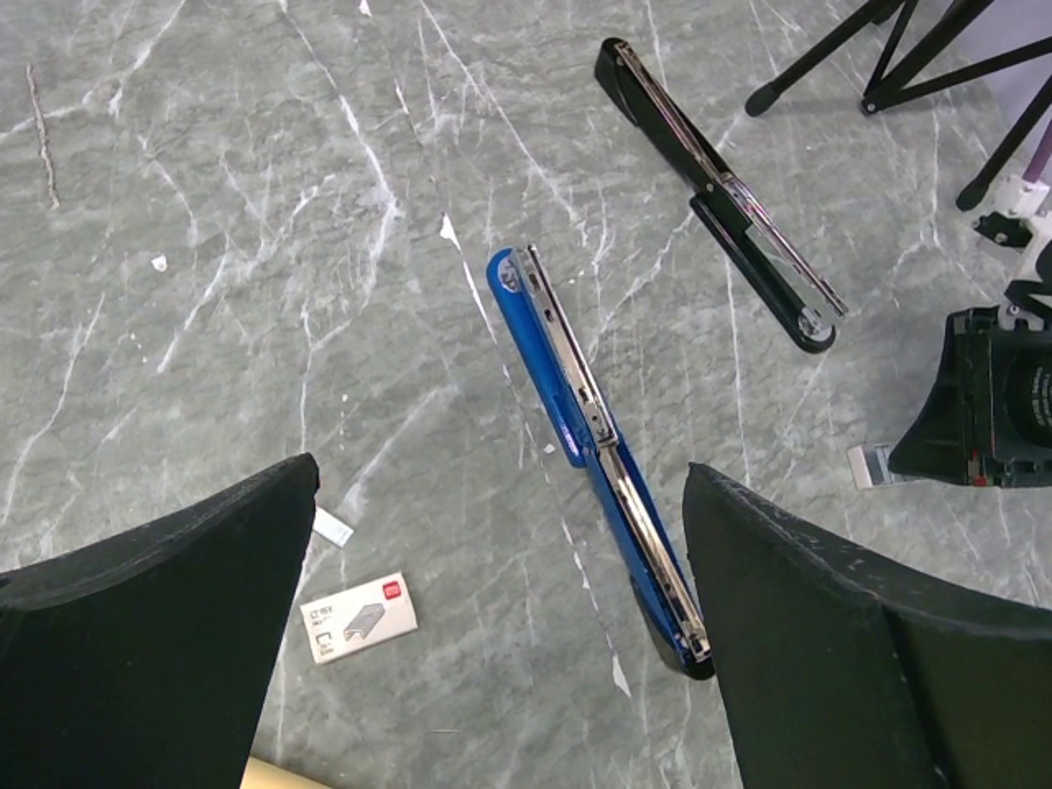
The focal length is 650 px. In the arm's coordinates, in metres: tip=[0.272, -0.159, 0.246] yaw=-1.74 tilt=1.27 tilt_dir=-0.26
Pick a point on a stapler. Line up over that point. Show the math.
Stapler: at (567, 387)
Where the gripper would land: (405, 573)
Gap right in the image ~ 0.088 m
Gap up in the image ~ 0.112 m
Image right, in the arm's axes = (cos(yaw), sin(yaw)) = (cos(-1.74), sin(-1.74)) = (-0.168, -0.986)
Image up, in the arm's axes = (-sin(yaw), cos(yaw)) = (0.986, -0.168)
Move = gap right * image right + gap up * image up = 0.088 * (-0.168, -0.986) + 0.112 * (0.986, -0.168) = (0.096, -0.106) m
Goal = tip + move = (0.272, -0.159) + (0.096, -0.106) = (0.368, -0.265) m
Length of the move = sqrt(0.096**2 + (-0.106)**2) = 0.143 m
Lined up before moving (within 0.02 m)? 0.143 >= 0.02, so no
